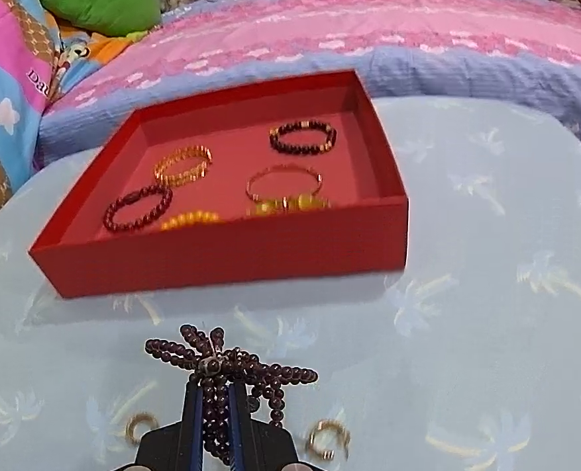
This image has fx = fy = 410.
The point at (153,91) sits 503 mm from the camera.
The point at (383,139) is at a depth of 262 mm.
The depth of the point at (213,100) is 409 mm.
As far as I can tell, the point at (8,125) is 458 mm from the camera.
Comparing the point at (502,428) with the point at (9,97), the nearer to the camera is the point at (502,428).
From the lens, the point at (282,217) is about 212 mm away.
The segment joining the point at (8,125) and the point at (383,139) has a length of 492 mm.
The vector from the point at (502,428) to the point at (9,97) has a length of 658 mm.
